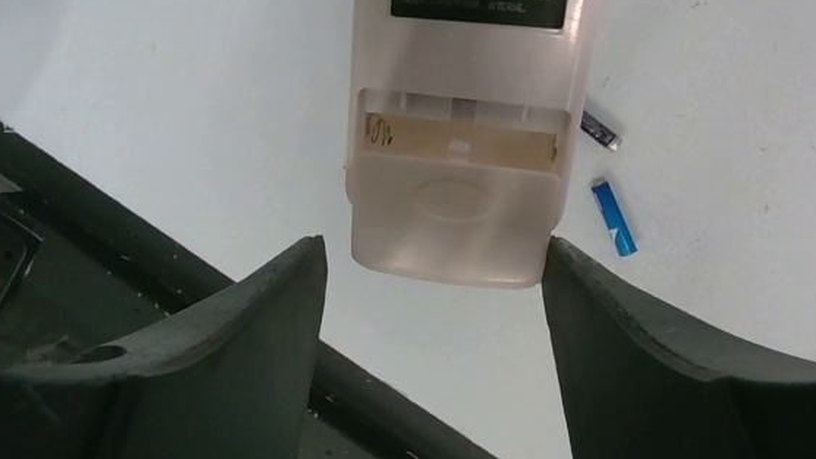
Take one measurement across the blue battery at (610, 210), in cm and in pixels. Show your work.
Physical span ~ 4.6 cm
Edge pixels: (598, 179), (629, 255)
Apparent span = sqrt((629 - 598)**2 + (255 - 179)**2) = 82 px
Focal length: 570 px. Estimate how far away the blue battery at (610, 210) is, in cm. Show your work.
Distance = focal length * physical span / apparent span = 570 * 4.6 / 82 = 32.0 cm
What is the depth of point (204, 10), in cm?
34.7
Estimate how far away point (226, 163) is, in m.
0.353
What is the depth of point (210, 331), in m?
0.086
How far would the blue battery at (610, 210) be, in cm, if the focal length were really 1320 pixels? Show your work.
Distance = focal length * physical span / apparent span = 1320 * 4.6 / 82 = 74.0 cm
